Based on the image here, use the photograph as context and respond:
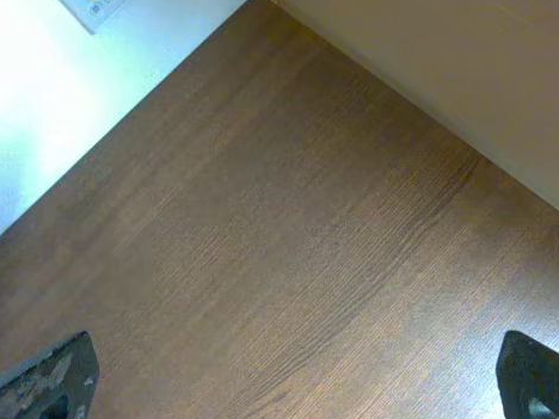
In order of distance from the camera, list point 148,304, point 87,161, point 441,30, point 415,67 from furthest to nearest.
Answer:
point 87,161 → point 148,304 → point 415,67 → point 441,30

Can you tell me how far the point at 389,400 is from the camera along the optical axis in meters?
0.418

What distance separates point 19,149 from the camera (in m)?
0.485

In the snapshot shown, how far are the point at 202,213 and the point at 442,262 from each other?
304 millimetres

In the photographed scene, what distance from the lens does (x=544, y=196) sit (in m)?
0.441

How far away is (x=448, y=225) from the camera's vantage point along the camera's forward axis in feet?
1.495

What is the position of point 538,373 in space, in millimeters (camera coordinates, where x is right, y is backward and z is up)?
(53, -76, -34)

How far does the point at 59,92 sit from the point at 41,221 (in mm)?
184

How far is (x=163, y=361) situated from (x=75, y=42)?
380 mm

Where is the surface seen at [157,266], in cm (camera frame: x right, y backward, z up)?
(-15.5, -50.2, -7.3)

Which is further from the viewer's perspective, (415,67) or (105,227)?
(105,227)

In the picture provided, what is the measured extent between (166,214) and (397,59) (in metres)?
0.351

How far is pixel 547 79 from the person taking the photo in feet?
1.035

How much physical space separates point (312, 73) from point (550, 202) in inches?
13.55

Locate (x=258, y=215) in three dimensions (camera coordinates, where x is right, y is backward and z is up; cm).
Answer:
(-2.6, -49.8, -0.8)

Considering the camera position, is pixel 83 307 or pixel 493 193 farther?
pixel 83 307

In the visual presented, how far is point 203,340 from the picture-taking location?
46.8 centimetres

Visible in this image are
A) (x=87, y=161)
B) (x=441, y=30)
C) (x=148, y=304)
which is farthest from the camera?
(x=87, y=161)

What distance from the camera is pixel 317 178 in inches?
19.58

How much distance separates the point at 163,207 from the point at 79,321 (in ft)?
0.578

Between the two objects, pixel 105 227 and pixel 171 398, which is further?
pixel 105 227

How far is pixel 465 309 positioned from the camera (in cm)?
42.9

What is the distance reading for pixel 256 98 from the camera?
54.2 centimetres
